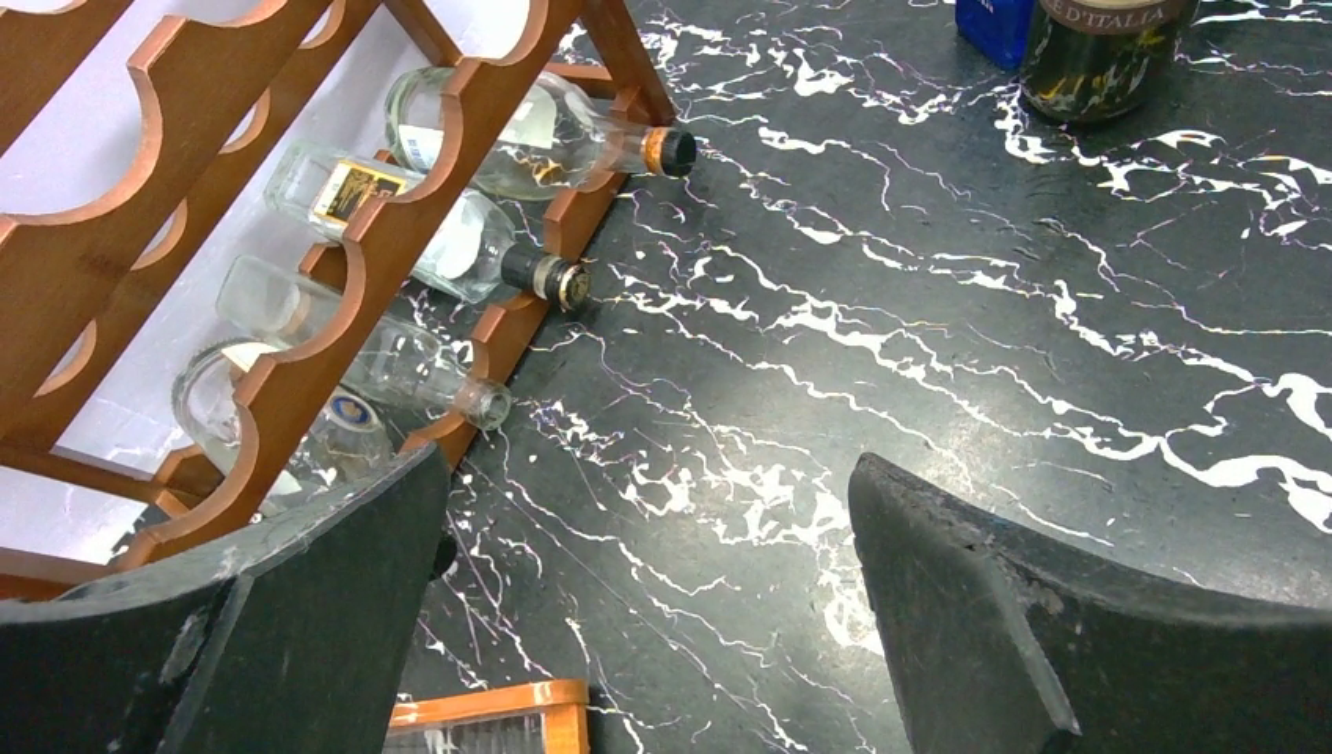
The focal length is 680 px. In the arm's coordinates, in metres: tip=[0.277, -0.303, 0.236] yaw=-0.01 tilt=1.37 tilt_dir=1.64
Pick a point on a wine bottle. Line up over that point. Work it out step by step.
Wine bottle: pixel (561, 140)
Going straight down, the gripper lands at: (806, 614)
Offset right in the image ~ -0.145 m
Offset up in the image ~ 0.349 m
Image right, in the arm's axes = (cos(yaw), sin(yaw)) = (cos(-0.01), sin(-0.01)) = (1.000, -0.010)
Image up, in the arm's axes = (-sin(yaw), cos(yaw)) = (0.010, 1.000)
Move = offset right * image right + offset up * image up = -0.145 * (1.000, -0.010) + 0.349 * (0.010, 1.000) = (-0.142, 0.350) m
Target = tip + move = (0.277, -0.303) + (-0.142, 0.350) = (0.135, 0.047) m
Length of the move = sqrt((-0.142)**2 + 0.350**2) = 0.378 m
Lined up already (within 0.02 m)? 0.378 >= 0.02, so no
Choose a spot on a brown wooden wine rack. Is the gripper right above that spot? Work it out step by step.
Brown wooden wine rack: pixel (71, 250)
Going straight down, the gripper lands at: (806, 614)
Offset right in the image ~ -0.214 m
Offset up in the image ~ 0.101 m
Image right, in the arm's axes = (cos(yaw), sin(yaw)) = (cos(-0.01), sin(-0.01)) = (1.000, -0.010)
Image up, in the arm's axes = (-sin(yaw), cos(yaw)) = (0.010, 1.000)
Move = offset right * image right + offset up * image up = -0.214 * (1.000, -0.010) + 0.101 * (0.010, 1.000) = (-0.213, 0.103) m
Target = tip + move = (0.277, -0.303) + (-0.213, 0.103) = (0.064, -0.200) m
Length of the move = sqrt((-0.213)**2 + 0.103**2) = 0.237 m
Lined up (within 0.02 m)? 0.237 >= 0.02, so no
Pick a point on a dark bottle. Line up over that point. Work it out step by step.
Dark bottle: pixel (1103, 43)
Going straight down, the gripper lands at: (806, 614)
Offset right in the image ~ 0.184 m
Offset up in the image ~ 0.253 m
Image right, in the arm's axes = (cos(yaw), sin(yaw)) = (cos(-0.01), sin(-0.01)) = (1.000, -0.010)
Image up, in the arm's axes = (-sin(yaw), cos(yaw)) = (0.010, 1.000)
Move = offset right * image right + offset up * image up = 0.184 * (1.000, -0.010) + 0.253 * (0.010, 1.000) = (0.187, 0.251) m
Target = tip + move = (0.277, -0.303) + (0.187, 0.251) = (0.464, -0.052) m
Length of the move = sqrt(0.187**2 + 0.251**2) = 0.313 m
Lined up already (within 0.02 m)? 0.313 >= 0.02, so no
